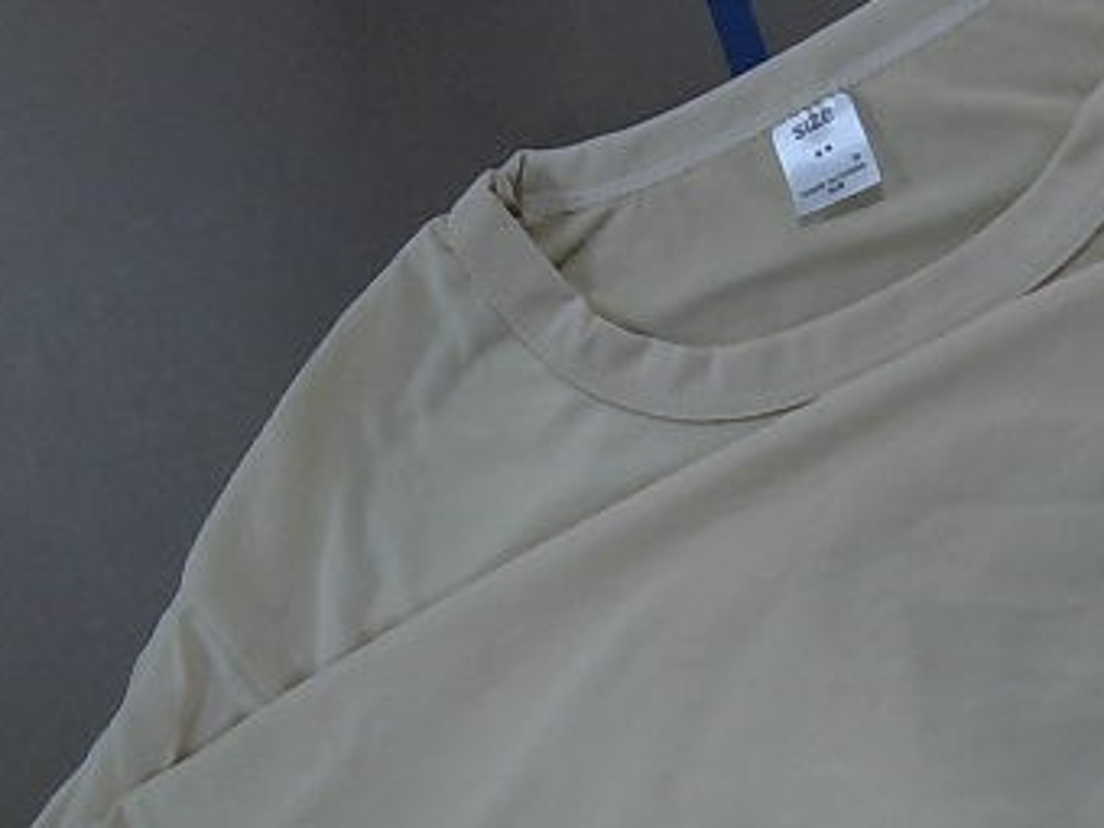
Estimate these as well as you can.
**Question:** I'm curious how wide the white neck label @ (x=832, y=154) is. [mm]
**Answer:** 20 millimeters

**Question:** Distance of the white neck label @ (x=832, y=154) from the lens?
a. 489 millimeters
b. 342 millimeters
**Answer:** b.

